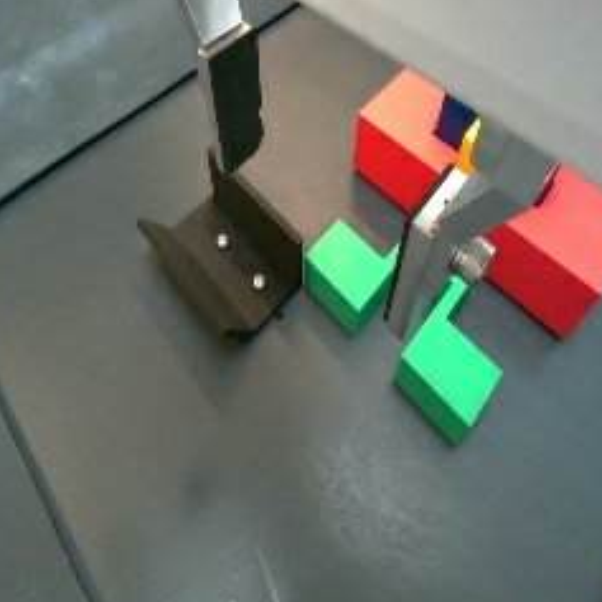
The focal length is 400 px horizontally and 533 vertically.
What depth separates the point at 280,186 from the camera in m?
0.410

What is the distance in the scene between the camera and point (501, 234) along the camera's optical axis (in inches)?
12.92

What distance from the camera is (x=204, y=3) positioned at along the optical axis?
13.5cm

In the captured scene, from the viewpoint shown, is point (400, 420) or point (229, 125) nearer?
point (229, 125)

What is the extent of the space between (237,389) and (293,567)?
4.18 inches

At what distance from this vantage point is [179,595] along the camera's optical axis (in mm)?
252

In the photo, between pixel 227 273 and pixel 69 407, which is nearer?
pixel 69 407

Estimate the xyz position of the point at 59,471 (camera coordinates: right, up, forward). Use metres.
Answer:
(-0.177, -0.094, 0.284)

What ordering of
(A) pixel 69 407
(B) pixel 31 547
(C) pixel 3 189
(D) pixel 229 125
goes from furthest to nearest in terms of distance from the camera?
1. (C) pixel 3 189
2. (A) pixel 69 407
3. (B) pixel 31 547
4. (D) pixel 229 125

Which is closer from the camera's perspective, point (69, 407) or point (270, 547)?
point (270, 547)

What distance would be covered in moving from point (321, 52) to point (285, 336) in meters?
0.323

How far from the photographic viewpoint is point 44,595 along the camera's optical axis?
9.17 inches

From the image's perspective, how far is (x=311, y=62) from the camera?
19.87 inches

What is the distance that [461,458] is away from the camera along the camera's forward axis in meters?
0.293

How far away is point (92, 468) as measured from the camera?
28.5 centimetres

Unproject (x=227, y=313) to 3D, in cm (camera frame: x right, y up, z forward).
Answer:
(-5.9, -0.8, 31.8)

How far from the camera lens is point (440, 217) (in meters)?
0.105

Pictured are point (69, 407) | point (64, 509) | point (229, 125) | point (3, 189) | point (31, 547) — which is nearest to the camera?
point (229, 125)

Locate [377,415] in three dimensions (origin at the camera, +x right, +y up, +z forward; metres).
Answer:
(0.059, -0.066, 0.307)

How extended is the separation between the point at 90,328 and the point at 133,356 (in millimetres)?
47

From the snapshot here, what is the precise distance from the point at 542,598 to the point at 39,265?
44.8 cm

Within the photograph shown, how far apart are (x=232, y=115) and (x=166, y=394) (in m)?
0.205

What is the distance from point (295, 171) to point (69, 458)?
0.286 m
